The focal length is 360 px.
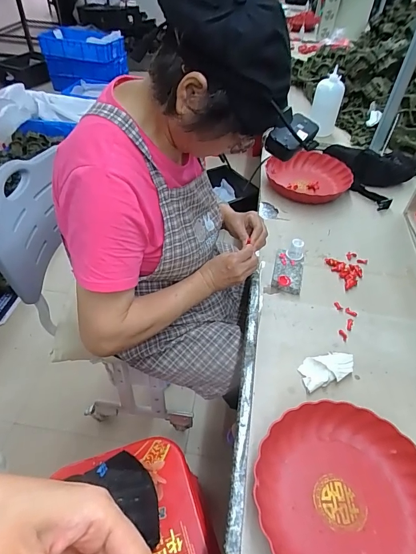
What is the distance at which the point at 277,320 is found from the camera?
714 mm

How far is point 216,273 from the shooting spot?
0.697 meters

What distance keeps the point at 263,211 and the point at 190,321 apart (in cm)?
39.5

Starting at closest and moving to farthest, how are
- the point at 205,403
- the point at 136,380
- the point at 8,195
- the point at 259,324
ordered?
the point at 259,324 < the point at 8,195 < the point at 136,380 < the point at 205,403

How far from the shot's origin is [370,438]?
543 millimetres

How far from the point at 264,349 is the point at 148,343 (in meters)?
0.250

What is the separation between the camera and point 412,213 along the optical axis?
991mm

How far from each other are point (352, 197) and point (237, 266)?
22.04 inches

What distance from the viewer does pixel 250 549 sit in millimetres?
450

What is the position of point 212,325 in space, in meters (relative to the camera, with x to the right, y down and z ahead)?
(0.011, 0.108, 0.788)

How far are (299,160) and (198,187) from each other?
57.8cm

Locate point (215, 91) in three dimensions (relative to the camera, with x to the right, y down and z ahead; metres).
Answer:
(0.011, -0.254, 0.487)

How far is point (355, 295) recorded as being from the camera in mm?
774

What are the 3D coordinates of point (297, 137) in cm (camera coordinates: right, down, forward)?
(13.4, -20.9, 53.5)

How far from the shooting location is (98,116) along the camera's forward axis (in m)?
0.548

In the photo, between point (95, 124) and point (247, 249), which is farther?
point (247, 249)

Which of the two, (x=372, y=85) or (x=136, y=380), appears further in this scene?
(x=372, y=85)

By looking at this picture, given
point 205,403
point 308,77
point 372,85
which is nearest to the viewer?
point 205,403

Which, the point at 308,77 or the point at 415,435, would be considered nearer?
the point at 415,435

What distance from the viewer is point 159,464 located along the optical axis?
745mm

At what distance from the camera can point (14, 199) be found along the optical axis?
0.801 meters

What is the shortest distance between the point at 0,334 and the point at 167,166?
134.8 centimetres
